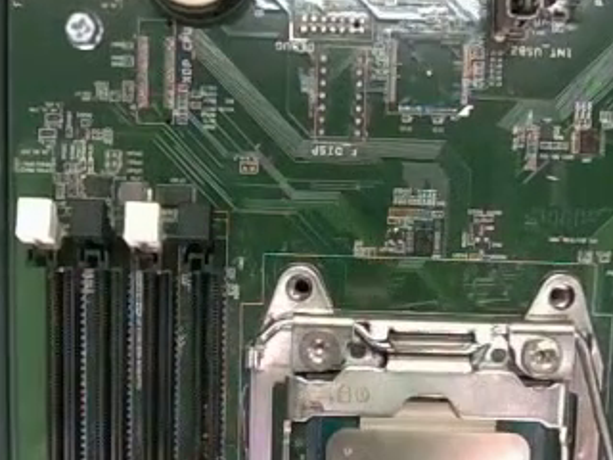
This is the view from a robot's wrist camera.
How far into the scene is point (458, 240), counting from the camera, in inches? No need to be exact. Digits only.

6

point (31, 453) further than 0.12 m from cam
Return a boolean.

true

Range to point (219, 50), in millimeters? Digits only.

165

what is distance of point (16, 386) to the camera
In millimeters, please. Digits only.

165

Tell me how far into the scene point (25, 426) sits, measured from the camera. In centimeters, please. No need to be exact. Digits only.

16

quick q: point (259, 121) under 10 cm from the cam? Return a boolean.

false

